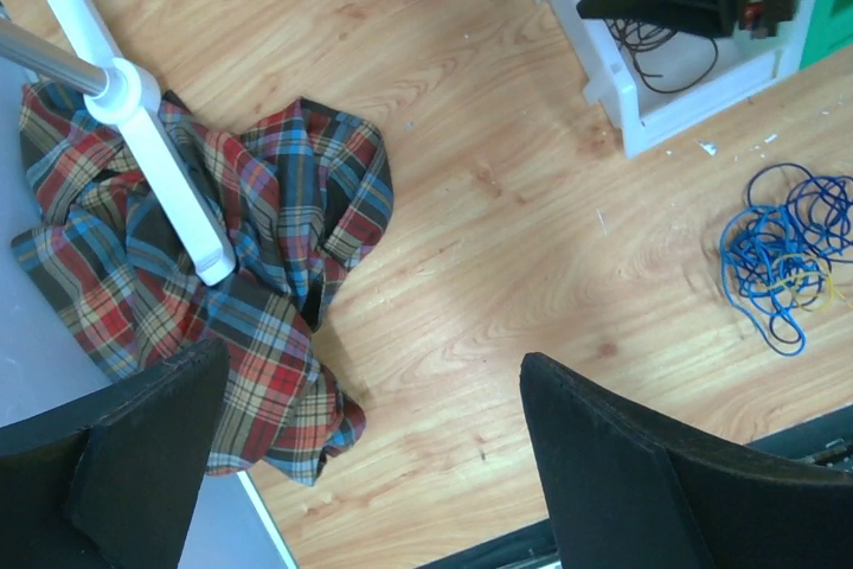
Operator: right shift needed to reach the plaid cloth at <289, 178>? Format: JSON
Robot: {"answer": false}
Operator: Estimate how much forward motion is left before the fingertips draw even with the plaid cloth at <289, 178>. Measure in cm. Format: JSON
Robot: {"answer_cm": 24.4}
